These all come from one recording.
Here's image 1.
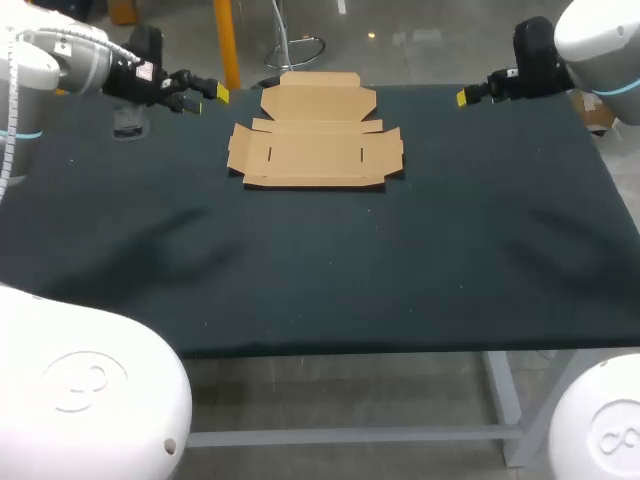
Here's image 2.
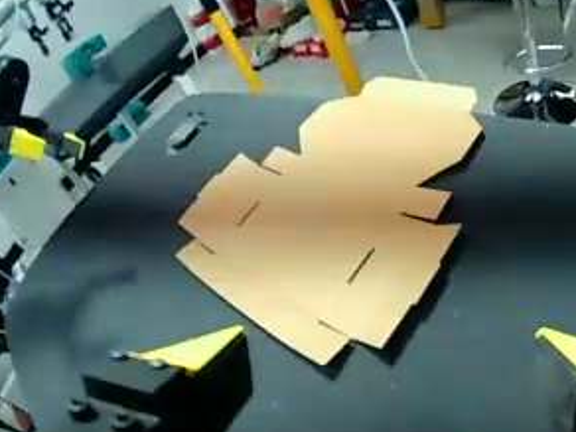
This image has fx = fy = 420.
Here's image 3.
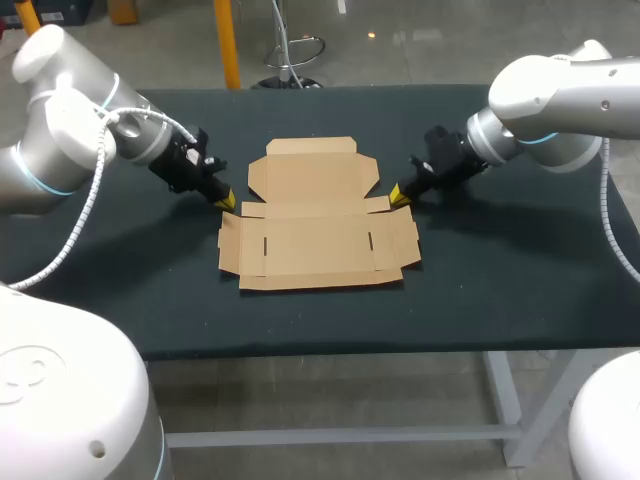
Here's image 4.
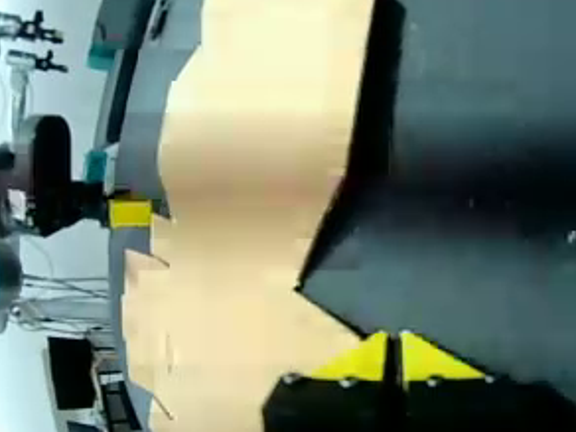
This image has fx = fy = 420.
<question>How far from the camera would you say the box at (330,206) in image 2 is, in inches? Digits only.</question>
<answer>18.8</answer>
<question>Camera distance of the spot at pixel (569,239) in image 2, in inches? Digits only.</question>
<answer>12.1</answer>
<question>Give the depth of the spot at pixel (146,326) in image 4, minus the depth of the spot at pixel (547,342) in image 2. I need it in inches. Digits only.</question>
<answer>11.0</answer>
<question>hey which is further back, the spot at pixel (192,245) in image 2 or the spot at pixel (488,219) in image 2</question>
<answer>spot at pixel (192,245) in image 2</answer>
